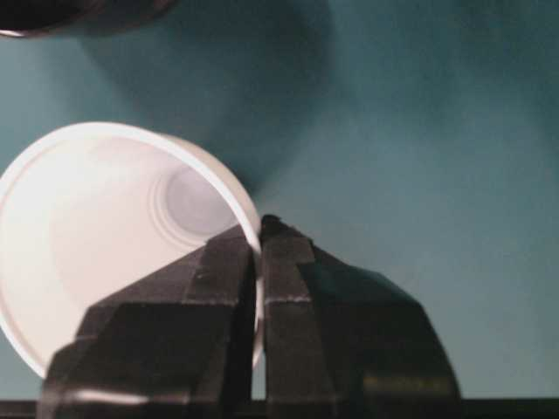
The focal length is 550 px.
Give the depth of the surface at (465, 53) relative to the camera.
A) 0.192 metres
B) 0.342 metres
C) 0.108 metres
A
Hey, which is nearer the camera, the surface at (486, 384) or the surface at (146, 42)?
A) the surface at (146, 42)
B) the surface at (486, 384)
A
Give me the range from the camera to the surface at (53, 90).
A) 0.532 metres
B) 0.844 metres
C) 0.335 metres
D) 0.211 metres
D
